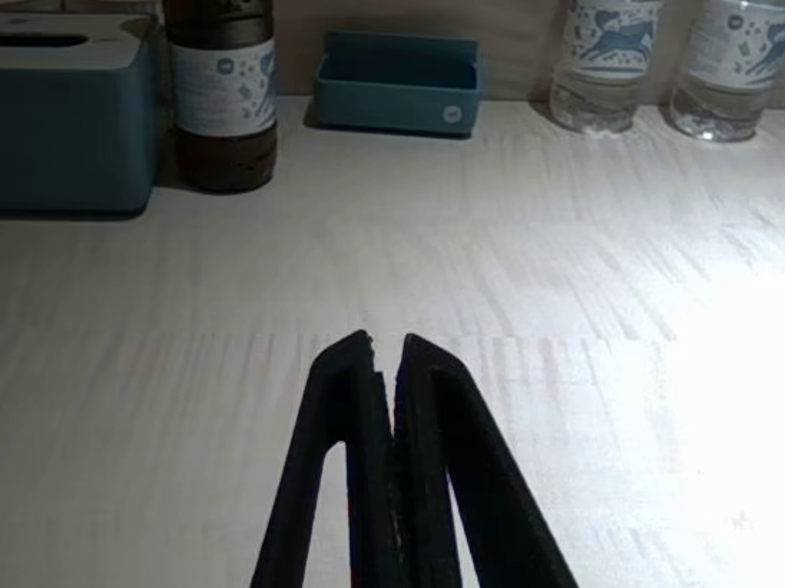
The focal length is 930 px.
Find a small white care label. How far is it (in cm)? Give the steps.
Location: (219, 77)
Edge pixels: (174, 92), (274, 87)
Span in the image = sqrt((274 - 174)^2 + (92 - 87)^2) = 100 px
True span: about 6.0 cm
Distance from the camera = focal length * true span / span in the image = 930 * 6.0 / 100 = 55.8 cm
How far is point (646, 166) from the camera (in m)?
0.638
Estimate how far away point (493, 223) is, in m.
0.563
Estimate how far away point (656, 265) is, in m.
0.529
